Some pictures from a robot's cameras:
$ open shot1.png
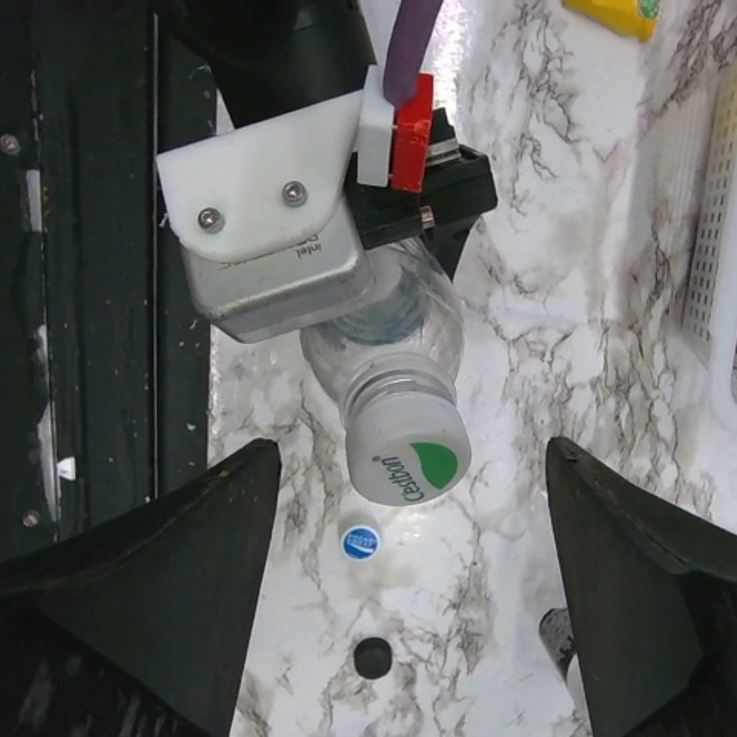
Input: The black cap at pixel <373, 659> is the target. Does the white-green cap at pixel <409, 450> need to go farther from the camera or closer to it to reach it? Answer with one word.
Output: farther
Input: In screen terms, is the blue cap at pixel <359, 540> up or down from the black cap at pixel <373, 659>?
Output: up
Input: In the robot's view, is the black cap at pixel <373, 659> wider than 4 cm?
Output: no
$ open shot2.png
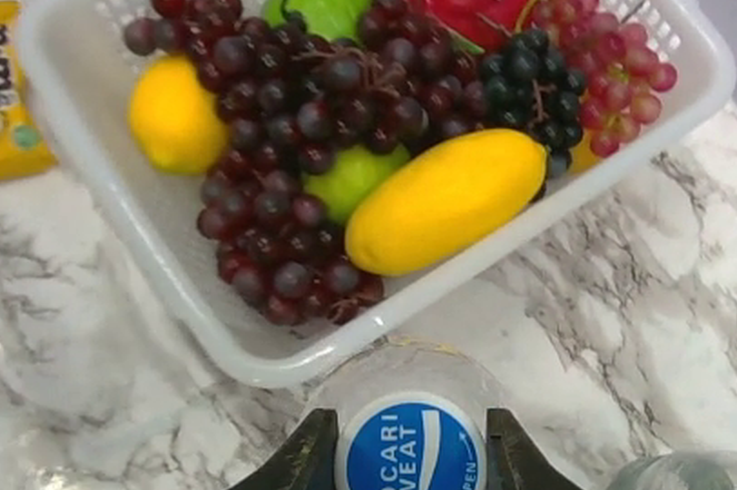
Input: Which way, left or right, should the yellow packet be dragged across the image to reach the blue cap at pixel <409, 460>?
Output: right
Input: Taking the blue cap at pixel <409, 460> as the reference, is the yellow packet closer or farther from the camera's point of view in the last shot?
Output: farther
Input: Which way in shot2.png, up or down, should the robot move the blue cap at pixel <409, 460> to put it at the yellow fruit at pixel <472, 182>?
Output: up
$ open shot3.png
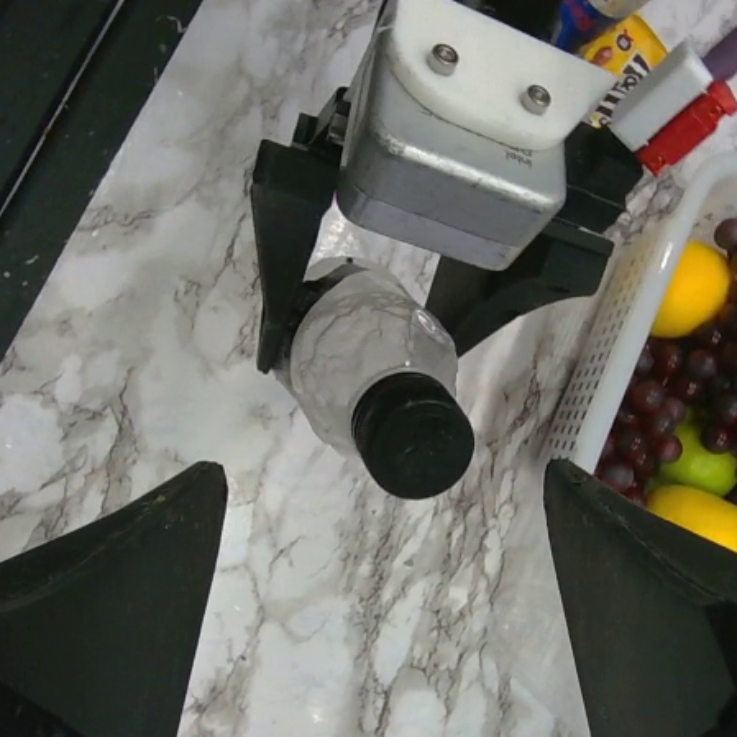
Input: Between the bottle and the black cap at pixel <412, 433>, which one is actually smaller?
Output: the black cap
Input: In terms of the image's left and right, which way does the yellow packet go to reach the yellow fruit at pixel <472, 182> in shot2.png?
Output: right
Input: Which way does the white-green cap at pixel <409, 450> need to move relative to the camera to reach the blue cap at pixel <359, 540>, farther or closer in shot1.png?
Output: farther
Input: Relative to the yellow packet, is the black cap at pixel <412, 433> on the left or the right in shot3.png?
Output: left
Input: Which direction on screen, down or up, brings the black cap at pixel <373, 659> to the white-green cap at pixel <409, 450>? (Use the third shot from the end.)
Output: up
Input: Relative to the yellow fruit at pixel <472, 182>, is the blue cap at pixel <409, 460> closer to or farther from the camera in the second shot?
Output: closer
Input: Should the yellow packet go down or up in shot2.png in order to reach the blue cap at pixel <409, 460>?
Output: down
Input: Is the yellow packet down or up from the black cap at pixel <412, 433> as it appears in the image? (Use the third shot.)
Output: up
